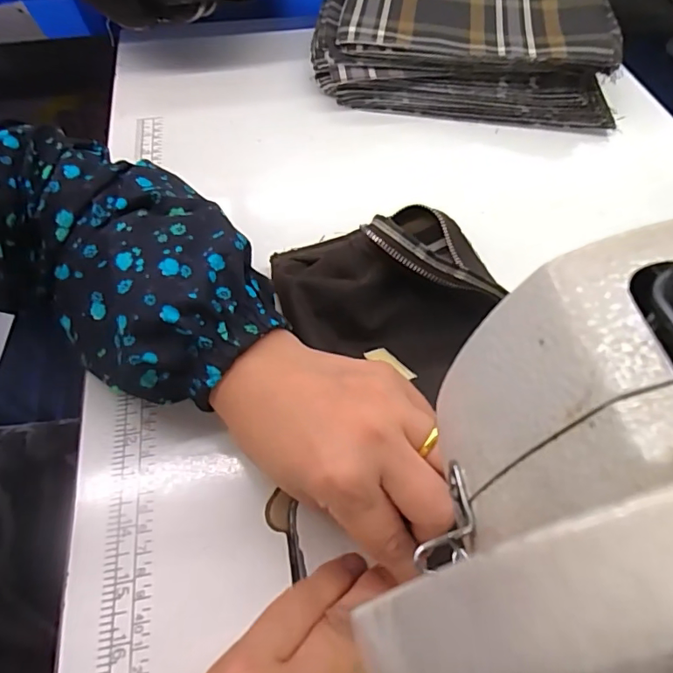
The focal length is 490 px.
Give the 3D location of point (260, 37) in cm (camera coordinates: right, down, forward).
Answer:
(-8.4, -33.2, 51.5)

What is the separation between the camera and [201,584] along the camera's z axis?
0.26 metres

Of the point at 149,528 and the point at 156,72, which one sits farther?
the point at 156,72

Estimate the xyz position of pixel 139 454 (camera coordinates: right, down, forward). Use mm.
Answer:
(-113, 66, 292)

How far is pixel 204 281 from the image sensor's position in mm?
257

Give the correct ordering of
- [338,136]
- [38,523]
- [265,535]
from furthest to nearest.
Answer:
1. [338,136]
2. [38,523]
3. [265,535]

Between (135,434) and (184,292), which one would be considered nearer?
(184,292)

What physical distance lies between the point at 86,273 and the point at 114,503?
0.416 feet

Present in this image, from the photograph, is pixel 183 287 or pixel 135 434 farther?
pixel 135 434

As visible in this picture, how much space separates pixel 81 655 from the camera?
0.810ft

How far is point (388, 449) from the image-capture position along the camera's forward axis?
8.54 inches

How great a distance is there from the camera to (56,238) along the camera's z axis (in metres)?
0.28

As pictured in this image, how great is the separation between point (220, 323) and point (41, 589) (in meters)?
0.26

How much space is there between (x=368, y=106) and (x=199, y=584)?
1.343 feet

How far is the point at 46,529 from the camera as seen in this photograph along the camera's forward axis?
367 millimetres

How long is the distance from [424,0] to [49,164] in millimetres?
410

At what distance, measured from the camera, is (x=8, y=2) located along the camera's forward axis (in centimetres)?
46.3

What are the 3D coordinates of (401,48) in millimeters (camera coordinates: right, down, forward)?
(61, -270, 436)

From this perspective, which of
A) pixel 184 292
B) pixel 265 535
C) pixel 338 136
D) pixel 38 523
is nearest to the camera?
pixel 184 292

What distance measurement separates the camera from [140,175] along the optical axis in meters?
0.30

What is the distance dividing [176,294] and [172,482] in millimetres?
109

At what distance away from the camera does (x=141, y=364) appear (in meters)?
0.25

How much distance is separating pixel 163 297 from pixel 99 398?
0.10 meters
